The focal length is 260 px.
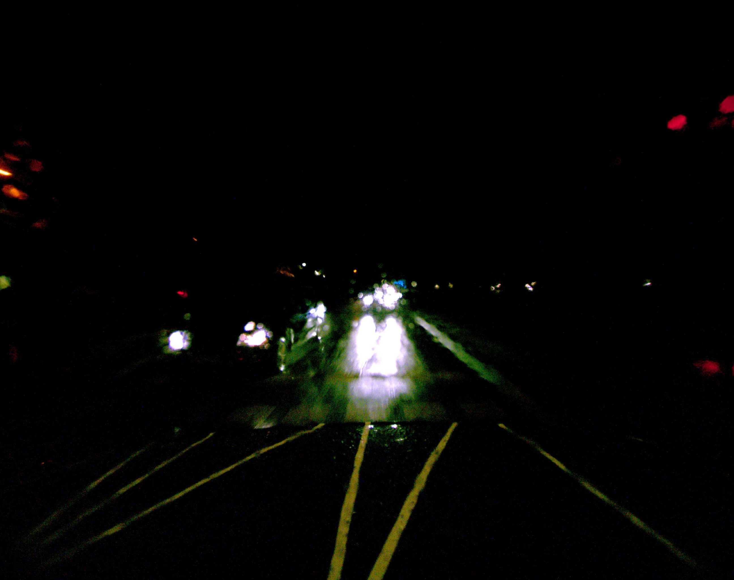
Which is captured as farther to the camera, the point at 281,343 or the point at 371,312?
the point at 371,312

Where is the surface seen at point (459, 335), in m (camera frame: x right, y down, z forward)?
(2.58, 1.21, 7.30)

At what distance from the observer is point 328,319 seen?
45.8 feet

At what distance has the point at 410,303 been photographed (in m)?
18.8

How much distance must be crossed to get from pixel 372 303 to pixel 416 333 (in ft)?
29.8

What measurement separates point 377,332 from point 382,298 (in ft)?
28.5

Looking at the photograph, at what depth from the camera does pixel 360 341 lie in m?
8.00

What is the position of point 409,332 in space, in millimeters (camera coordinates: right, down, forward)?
(1392, 1337, 8802)

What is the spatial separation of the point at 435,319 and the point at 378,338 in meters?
3.37

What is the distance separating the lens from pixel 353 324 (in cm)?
1174

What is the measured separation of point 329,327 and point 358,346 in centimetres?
396

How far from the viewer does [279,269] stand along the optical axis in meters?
35.9

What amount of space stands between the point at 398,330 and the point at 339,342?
2.30 metres

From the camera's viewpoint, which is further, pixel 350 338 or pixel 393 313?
pixel 393 313

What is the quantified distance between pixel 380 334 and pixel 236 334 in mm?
5112

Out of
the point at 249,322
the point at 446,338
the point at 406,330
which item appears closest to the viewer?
the point at 249,322

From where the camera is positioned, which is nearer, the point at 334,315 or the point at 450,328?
the point at 450,328

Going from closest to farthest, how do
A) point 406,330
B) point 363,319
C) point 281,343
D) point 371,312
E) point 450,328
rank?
point 281,343
point 450,328
point 406,330
point 363,319
point 371,312

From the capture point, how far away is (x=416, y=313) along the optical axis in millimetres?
12935

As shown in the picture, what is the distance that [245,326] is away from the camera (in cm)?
426

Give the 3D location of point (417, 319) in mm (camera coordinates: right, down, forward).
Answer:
(2314, 1236, 12187)

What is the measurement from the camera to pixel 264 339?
4.33 metres

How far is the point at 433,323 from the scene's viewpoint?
9.42 metres
